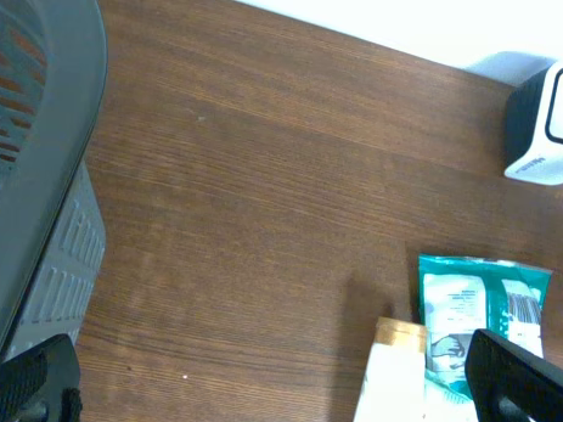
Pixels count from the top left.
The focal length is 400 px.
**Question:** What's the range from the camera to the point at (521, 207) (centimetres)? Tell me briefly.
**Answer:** The distance between the lens and the point at (521, 207) is 50.1 centimetres.

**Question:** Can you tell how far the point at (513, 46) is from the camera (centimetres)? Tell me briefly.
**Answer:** Seen from the camera, the point at (513, 46) lies at a depth of 47.9 centimetres.

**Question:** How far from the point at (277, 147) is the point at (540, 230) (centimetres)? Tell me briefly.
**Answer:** The distance separating the point at (540, 230) and the point at (277, 147) is roughly 34.8 centimetres.

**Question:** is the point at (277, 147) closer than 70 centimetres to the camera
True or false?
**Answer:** True.

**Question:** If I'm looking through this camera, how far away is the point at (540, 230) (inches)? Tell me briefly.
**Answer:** Measured from the camera, the point at (540, 230) is 19.6 inches away.

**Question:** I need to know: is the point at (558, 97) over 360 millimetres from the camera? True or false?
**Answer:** True.

